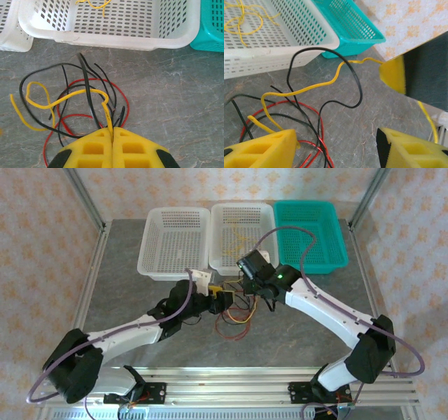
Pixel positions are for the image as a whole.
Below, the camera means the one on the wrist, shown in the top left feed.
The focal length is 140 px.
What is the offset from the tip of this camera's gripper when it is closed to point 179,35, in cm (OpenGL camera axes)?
(9.7, 10.5, -10.8)

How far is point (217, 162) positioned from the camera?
0.829 feet

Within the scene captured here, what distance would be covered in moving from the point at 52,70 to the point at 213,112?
34.5 centimetres

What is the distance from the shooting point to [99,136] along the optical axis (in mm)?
77

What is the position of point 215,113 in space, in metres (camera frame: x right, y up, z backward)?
(0.203, -0.061, -0.268)

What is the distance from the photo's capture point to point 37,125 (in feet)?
0.901

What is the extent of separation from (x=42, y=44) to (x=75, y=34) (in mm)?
159

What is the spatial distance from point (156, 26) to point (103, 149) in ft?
0.957

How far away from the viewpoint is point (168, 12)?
0.844 feet

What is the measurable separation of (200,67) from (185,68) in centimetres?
3.2

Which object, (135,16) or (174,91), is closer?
(174,91)

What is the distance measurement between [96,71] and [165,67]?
14.6cm

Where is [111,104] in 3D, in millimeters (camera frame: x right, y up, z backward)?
(-4, -44, -278)

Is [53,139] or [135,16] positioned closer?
[53,139]

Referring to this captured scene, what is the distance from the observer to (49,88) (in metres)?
0.288

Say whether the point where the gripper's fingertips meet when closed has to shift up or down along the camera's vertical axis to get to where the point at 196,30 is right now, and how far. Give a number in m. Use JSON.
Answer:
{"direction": "up", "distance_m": 0.108}

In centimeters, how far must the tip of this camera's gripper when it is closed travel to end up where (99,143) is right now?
2.4

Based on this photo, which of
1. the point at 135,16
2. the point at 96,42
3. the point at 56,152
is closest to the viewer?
the point at 96,42

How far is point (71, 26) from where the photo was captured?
304 millimetres

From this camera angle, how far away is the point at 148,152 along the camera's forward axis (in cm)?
6.1

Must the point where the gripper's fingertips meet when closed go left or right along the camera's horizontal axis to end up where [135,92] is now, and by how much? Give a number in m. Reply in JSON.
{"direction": "right", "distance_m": 0.044}

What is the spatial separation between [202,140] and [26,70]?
15.31 inches

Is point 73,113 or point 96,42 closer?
point 96,42

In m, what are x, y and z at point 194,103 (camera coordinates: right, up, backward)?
(0.162, -0.041, -0.273)

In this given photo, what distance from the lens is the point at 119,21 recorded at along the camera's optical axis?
0.304m

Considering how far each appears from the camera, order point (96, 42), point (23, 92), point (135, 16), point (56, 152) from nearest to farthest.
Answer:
point (96, 42) < point (56, 152) < point (23, 92) < point (135, 16)

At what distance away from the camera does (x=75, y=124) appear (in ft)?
0.895
